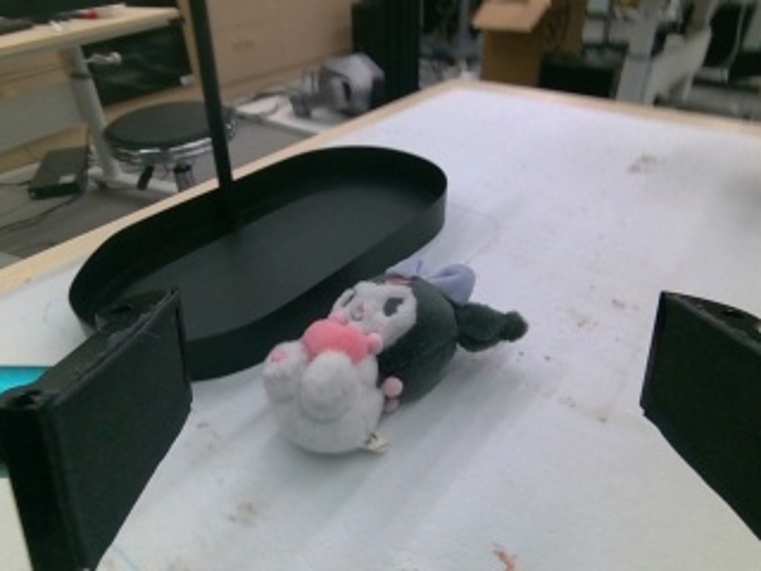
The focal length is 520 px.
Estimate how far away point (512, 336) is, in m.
0.27
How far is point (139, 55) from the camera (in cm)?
258.0
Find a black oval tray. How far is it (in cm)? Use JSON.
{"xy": [269, 243], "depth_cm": 39.3}
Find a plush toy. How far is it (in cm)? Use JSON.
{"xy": [365, 362], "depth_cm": 22.6}
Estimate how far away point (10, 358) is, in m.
0.30
